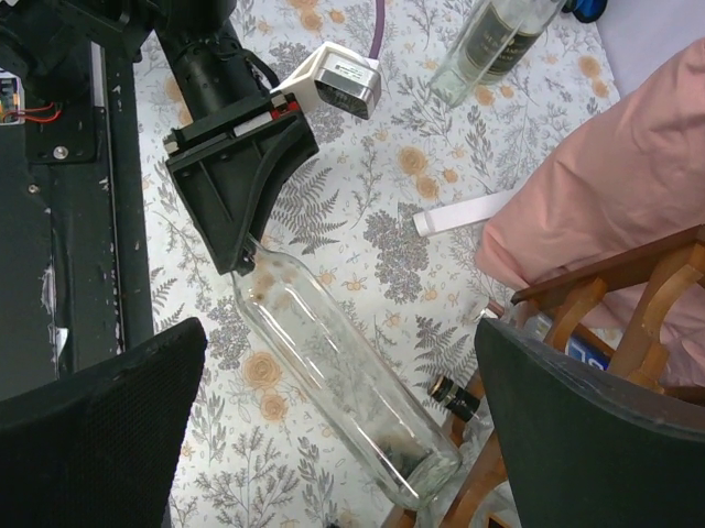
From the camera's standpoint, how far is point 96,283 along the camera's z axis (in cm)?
50.5

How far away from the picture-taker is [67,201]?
0.519 m

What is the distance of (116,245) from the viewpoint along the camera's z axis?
52.1 centimetres

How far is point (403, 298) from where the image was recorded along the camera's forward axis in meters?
0.579

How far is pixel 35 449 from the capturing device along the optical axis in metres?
0.067

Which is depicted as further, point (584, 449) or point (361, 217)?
point (361, 217)

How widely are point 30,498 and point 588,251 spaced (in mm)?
531

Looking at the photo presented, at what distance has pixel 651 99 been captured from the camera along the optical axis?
13.18 inches

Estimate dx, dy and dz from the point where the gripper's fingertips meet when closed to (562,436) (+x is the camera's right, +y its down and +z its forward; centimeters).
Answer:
(4.5, 1.4, -5.5)

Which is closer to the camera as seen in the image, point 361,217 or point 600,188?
point 600,188

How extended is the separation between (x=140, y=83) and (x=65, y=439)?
0.600 metres

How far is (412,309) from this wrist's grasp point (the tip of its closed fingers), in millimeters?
437

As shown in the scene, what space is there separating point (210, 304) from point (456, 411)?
0.968 feet

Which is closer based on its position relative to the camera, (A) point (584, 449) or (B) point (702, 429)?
(B) point (702, 429)

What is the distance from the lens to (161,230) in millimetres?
535

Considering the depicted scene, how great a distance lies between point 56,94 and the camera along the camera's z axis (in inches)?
20.51

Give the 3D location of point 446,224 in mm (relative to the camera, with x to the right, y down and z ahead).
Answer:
(117, -49, 596)

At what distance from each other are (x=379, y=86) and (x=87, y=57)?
418 mm

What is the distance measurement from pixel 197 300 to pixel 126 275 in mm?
82

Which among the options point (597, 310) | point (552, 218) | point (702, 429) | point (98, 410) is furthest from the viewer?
point (597, 310)

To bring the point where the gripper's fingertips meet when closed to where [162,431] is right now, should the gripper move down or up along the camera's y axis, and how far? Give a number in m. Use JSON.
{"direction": "down", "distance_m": 0.021}

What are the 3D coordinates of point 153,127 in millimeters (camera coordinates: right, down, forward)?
(-238, -164, 566)

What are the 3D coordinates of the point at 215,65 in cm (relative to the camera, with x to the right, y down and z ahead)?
(-9.7, -14.0, 33.4)

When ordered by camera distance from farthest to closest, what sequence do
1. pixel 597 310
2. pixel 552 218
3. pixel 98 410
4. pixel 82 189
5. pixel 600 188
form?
pixel 597 310, pixel 82 189, pixel 552 218, pixel 600 188, pixel 98 410

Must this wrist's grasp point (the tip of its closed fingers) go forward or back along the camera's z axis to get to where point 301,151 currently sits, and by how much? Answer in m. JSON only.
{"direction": "forward", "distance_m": 0.224}

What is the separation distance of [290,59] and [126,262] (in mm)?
335

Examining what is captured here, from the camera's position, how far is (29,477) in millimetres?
65
